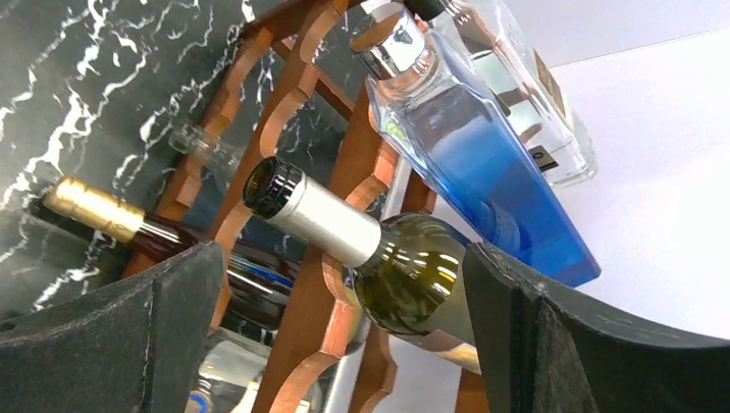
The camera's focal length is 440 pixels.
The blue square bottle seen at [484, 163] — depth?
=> 274 millimetres.
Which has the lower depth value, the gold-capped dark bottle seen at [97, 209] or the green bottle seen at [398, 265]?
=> The green bottle.
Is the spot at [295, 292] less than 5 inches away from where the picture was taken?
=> No.
